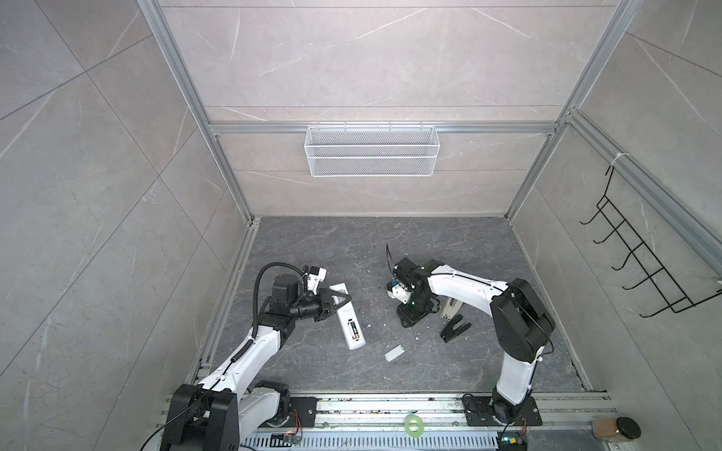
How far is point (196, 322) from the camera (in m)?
0.897
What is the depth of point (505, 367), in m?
0.593
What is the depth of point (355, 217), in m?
1.226
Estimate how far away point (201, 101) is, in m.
0.873
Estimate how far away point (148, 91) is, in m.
0.698
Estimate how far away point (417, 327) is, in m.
0.905
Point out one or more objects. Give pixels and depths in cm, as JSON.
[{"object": "white battery cover", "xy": [393, 353], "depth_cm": 85.2}, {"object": "green tape roll", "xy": [413, 417], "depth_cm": 74.8}, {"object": "black wire hook rack", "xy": [657, 276], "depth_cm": 64.5}, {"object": "amber jar black lid", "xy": [613, 430], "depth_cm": 66.7}, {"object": "white wire mesh basket", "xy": [355, 156], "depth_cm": 95.2}]
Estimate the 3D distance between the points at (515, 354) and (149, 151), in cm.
96.8
